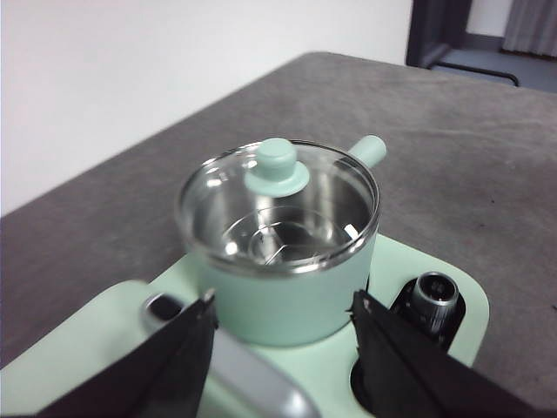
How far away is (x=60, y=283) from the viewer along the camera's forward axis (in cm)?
44.2

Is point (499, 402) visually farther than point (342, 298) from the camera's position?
No

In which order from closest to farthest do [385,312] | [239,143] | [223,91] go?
[385,312] → [239,143] → [223,91]

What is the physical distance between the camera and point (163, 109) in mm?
692

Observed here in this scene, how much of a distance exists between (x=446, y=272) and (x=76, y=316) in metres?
0.31

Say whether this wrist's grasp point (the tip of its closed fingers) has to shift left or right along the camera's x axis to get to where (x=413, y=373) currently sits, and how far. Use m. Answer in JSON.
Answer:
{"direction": "right", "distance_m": 0.024}

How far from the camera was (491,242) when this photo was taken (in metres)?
0.46

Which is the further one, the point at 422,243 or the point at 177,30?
the point at 177,30

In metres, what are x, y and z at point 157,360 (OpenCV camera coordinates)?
(-0.027, 0.032, 0.083)

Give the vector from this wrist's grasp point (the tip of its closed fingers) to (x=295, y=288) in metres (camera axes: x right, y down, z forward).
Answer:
(0.006, 0.023, 0.141)

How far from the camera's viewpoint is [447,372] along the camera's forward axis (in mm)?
76

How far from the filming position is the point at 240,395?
219 millimetres

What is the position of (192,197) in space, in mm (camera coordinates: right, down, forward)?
(-76, -10, 327)

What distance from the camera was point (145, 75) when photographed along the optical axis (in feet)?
2.11

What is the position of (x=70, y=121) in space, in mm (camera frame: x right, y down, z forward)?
(-308, -127, 573)

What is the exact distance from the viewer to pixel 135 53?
614 mm

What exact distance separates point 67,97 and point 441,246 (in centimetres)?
53.3

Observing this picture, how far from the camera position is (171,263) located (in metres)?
0.46

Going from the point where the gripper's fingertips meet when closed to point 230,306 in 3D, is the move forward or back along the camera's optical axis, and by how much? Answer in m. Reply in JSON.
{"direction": "forward", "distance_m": 0.164}

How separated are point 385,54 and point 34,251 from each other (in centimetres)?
121.6

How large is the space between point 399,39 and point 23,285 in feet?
4.43

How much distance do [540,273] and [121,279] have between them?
0.45 m

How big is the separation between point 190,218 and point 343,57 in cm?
74.9

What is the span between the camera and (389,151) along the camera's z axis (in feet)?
2.00

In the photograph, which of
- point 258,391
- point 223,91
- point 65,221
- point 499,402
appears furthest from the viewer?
point 223,91

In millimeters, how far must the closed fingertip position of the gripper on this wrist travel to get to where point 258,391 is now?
113

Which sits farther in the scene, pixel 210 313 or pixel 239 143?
pixel 239 143
